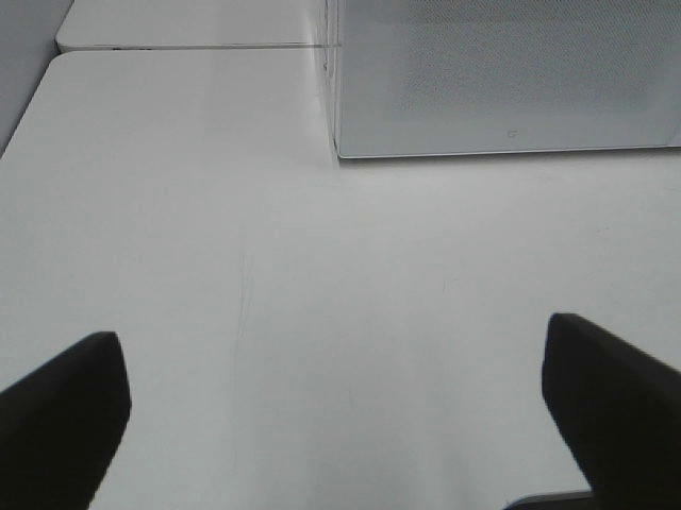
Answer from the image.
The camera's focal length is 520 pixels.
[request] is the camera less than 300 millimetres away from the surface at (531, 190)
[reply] no
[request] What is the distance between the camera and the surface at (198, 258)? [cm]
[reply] approximately 47.3 centimetres
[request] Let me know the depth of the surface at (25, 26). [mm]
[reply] approximately 635 millimetres
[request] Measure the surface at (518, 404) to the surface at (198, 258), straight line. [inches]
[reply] approximately 11.4 inches
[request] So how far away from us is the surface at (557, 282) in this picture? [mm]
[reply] approximately 457 millimetres
